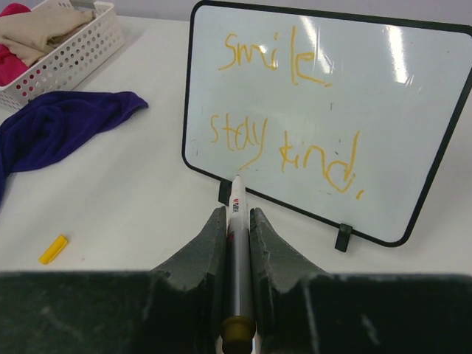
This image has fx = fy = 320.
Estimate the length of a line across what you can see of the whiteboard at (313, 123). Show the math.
Physical span ~ 29.7 cm
Endpoints: (185, 111), (449, 137)
Span in pixels = sqrt((449 - 185)**2 + (137 - 111)**2) = 265 px
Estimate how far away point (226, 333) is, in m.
0.081
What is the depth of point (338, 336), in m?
0.031
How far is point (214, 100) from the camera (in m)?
0.394
